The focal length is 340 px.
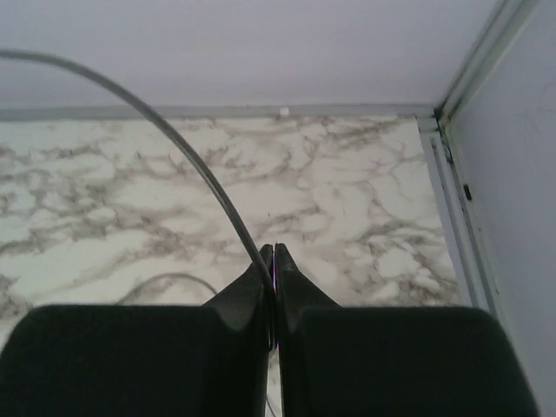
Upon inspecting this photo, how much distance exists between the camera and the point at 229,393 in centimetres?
4.6

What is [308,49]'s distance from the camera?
0.51 metres

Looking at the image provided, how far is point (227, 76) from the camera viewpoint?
556 mm

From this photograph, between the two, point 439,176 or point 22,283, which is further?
point 439,176

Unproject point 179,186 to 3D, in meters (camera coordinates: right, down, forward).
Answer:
(-0.154, -0.037, 0.523)

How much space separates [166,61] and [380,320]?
1.905 feet

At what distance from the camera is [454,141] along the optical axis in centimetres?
59.4

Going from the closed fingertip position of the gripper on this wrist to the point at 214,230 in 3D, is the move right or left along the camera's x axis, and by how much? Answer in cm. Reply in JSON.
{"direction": "left", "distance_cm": 8.8}

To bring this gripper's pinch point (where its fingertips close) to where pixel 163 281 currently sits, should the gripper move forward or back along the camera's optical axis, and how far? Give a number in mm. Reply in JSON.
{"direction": "forward", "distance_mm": 309}

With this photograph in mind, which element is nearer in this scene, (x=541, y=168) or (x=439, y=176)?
(x=541, y=168)

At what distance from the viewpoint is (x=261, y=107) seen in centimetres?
60.2

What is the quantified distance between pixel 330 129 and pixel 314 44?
0.435 ft

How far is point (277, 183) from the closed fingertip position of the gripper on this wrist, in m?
0.38

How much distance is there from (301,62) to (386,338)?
1.829 feet

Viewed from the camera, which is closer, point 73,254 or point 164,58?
point 73,254

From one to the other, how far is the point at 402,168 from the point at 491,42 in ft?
0.69

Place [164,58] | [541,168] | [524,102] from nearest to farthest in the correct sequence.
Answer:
[541,168], [524,102], [164,58]

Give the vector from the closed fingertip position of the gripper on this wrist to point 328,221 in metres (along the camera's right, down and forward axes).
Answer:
(0.077, -0.002, 0.348)

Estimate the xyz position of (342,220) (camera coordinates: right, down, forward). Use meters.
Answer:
(0.092, 0.014, 0.497)

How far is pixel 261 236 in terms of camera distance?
486 millimetres

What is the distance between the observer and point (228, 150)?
0.55 m

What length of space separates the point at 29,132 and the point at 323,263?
53.3 cm

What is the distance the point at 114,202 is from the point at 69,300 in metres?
0.15

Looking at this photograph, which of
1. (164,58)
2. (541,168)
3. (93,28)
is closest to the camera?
(541,168)

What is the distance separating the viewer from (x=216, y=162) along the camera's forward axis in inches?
21.32

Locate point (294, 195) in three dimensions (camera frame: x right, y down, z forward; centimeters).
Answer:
(2.3, -2.3, 51.6)

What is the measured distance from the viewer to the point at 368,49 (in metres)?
0.51
